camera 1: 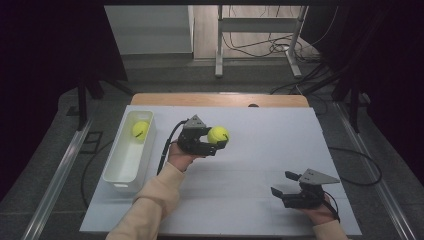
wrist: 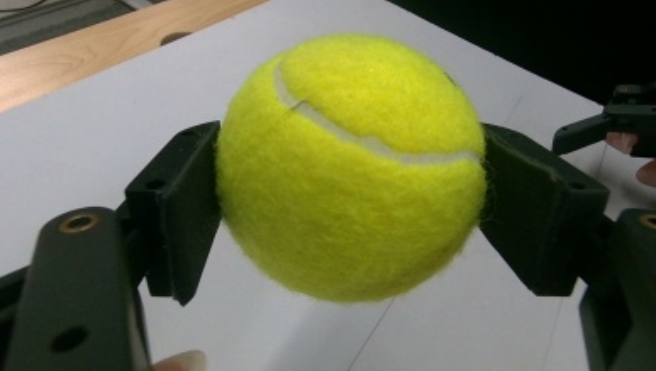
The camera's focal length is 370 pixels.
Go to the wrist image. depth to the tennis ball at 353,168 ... 7 centimeters.
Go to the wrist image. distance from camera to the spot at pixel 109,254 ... 6 centimeters.
